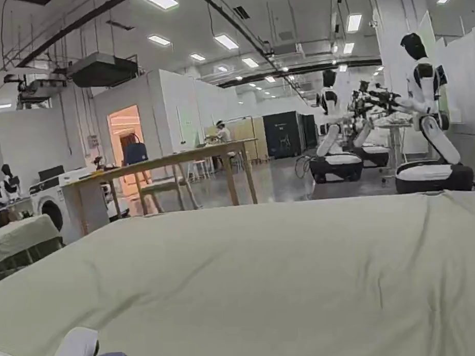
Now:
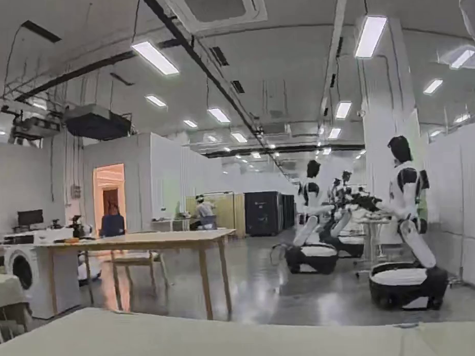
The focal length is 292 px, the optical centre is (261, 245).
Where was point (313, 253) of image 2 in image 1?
[337, 162]
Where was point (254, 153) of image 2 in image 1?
[268, 77]
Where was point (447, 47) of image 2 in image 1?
out of view
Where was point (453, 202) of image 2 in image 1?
[474, 105]
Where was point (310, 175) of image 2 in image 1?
[327, 84]
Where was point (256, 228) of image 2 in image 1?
[279, 150]
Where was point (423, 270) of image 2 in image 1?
[448, 166]
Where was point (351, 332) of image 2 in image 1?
[376, 199]
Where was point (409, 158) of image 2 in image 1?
[424, 55]
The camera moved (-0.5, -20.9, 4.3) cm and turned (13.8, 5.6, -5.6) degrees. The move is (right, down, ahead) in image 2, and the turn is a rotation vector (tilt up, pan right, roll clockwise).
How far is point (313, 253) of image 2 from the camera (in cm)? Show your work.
Same point in image 1: (337, 162)
Lens distortion: too large to triangulate
Estimated depth: about 385.2 cm
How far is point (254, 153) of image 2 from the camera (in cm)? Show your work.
Same point in image 1: (268, 77)
Lens distortion: too large to triangulate
Estimated depth: about 847.9 cm
